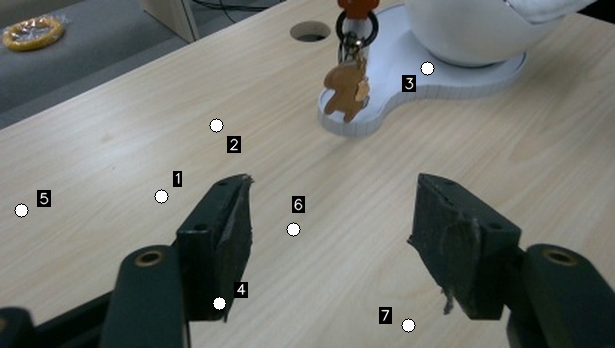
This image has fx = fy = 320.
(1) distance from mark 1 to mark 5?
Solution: 0.105m.
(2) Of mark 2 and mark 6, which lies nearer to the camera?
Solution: Mark 6.
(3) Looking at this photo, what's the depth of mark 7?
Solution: 0.180m.
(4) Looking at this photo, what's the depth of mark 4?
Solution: 0.073m.
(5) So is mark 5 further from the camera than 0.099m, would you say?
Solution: Yes.
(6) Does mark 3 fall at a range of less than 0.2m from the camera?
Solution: No.
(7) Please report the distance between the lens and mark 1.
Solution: 0.240m.
